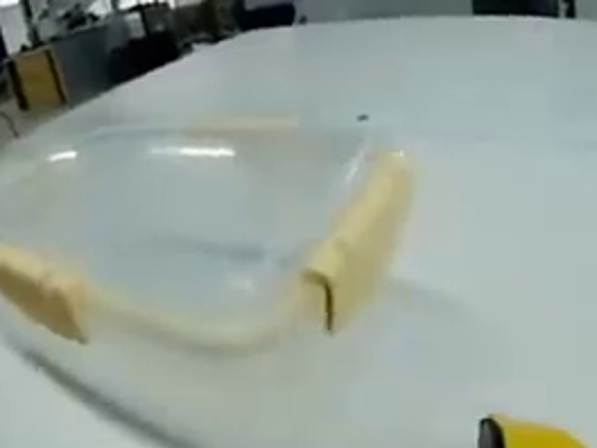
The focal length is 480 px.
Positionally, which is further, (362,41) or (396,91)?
(362,41)

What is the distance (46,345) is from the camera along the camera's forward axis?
0.205 m

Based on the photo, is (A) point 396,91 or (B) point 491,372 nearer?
(B) point 491,372

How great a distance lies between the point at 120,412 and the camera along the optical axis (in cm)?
16.7

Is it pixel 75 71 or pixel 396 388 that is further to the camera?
pixel 75 71

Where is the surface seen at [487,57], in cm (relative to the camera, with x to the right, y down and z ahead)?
(24.1, -19.9, 54.1)

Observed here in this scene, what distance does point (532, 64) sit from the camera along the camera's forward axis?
49.0 cm

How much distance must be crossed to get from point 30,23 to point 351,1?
489.9 cm

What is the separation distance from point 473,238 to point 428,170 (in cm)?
8.1

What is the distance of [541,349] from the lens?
0.164m

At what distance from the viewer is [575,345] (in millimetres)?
162

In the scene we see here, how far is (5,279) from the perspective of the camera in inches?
5.38

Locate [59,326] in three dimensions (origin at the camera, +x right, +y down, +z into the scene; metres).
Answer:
(-0.071, 0.032, 0.130)

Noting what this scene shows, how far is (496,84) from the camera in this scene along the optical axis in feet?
1.442

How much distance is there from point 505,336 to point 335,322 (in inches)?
3.86

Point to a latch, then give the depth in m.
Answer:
[26,288], 0.130 m

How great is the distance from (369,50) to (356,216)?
0.585 meters

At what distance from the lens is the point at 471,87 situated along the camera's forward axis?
44.4 centimetres

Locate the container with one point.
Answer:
[184,227]
